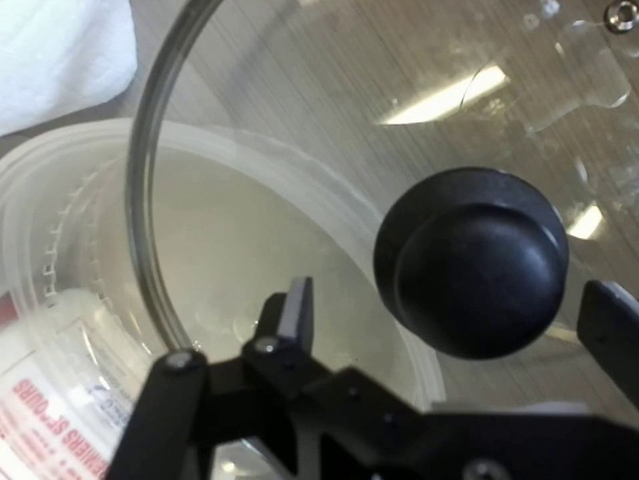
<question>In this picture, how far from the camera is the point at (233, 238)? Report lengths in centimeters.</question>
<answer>27.6cm</answer>
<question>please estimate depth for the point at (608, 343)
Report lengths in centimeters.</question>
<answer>13.9cm</answer>
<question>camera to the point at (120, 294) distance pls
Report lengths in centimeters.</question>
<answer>33.5cm</answer>
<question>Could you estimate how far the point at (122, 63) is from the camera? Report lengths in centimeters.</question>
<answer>27.4cm</answer>
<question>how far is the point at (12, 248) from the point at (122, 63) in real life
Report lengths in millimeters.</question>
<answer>121mm</answer>
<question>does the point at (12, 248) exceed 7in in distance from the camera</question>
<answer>Yes</answer>
